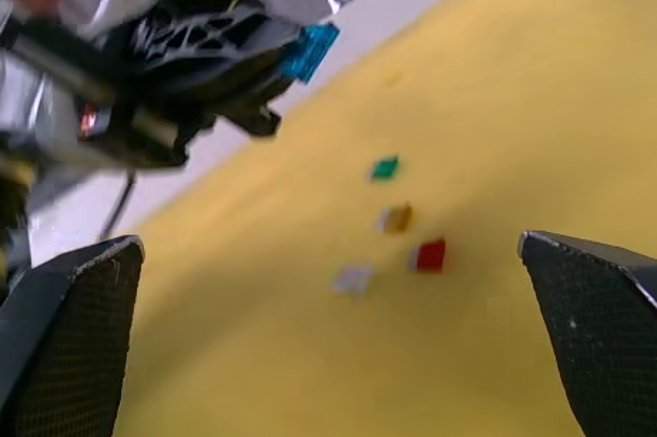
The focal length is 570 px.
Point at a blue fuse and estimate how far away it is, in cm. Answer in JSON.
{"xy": [318, 36], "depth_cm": 15.6}
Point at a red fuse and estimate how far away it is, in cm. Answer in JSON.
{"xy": [426, 259], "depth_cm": 30.1}
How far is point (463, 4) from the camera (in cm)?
54.6
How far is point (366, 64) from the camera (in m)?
0.54
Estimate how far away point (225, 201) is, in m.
0.45
